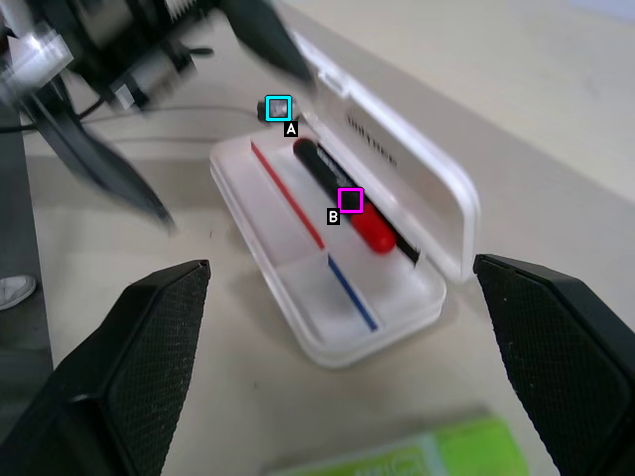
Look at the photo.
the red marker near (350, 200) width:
0.7 inches
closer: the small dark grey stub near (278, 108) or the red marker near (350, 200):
The red marker
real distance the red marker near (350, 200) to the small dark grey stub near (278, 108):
5.3 inches
